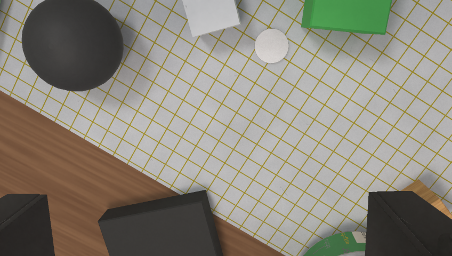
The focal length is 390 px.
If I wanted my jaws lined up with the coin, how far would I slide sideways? 3 cm to the right
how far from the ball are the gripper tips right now ~15 cm
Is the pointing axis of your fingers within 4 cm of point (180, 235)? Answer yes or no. no
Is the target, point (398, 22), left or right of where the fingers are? right
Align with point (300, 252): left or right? right
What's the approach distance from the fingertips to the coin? ~16 cm
